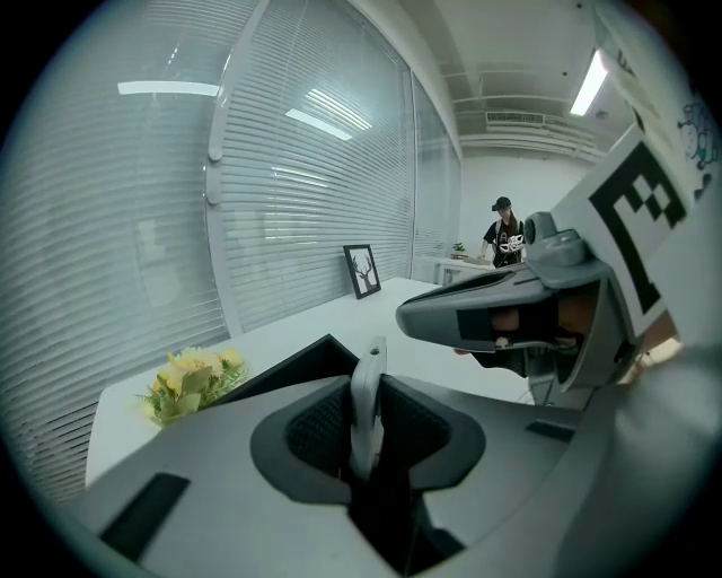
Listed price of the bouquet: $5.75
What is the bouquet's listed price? $5.75
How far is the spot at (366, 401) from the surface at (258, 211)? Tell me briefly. Roughly 18.7 in in a straight line.
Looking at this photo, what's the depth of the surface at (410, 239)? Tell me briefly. Approximately 43.9 in.
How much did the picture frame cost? Can't tell from the photo.
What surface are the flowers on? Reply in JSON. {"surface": "white table"}
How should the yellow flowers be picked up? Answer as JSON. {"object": "yellow flowers", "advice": "grip gently and avoid crushing the petals"}
